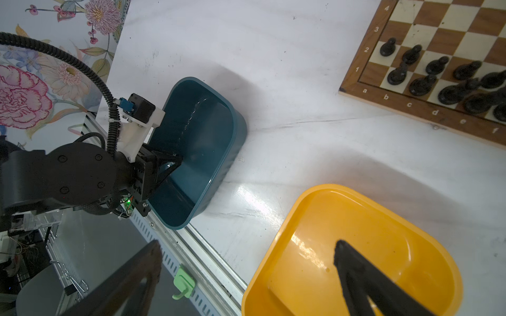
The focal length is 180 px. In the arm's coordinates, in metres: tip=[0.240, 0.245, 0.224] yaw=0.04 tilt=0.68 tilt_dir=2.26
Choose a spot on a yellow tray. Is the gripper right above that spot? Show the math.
Yellow tray: pixel (356, 219)
Where the gripper would land: (302, 189)
Gap right in the image ~ 0.074 m
Gap up in the image ~ -0.033 m
Image right, in the arm's axes = (cos(yaw), sin(yaw)) = (cos(0.04), sin(0.04)) = (0.999, 0.040)
Image up, in the arm's axes = (-sin(yaw), cos(yaw)) = (-0.040, 0.999)
Move = gap right * image right + gap up * image up = 0.074 * (0.999, 0.040) + (-0.033) * (-0.040, 0.999) = (0.075, -0.030) m
Goal = tip + move = (0.240, 0.245) + (0.075, -0.030) = (0.315, 0.215) m
Distance to move = sqrt(0.075**2 + (-0.030)**2) = 0.081 m
Lined up (within 0.02 m)? 0.081 >= 0.02, so no
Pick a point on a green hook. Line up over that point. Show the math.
Green hook: pixel (183, 285)
Where the gripper would land: (302, 189)
Gap right in the image ~ -0.244 m
Gap up in the image ~ -0.200 m
Image right, in the arm's axes = (cos(yaw), sin(yaw)) = (cos(0.04), sin(0.04)) = (0.999, 0.040)
Image up, in the arm's axes = (-sin(yaw), cos(yaw)) = (-0.040, 0.999)
Move = gap right * image right + gap up * image up = -0.244 * (0.999, 0.040) + (-0.200) * (-0.040, 0.999) = (-0.236, -0.210) m
Goal = tip + move = (0.240, 0.245) + (-0.236, -0.210) = (0.004, 0.035) m
Distance to move = sqrt((-0.236)**2 + (-0.210)**2) = 0.316 m
Lined up already (within 0.02 m)? 0.316 >= 0.02, so no
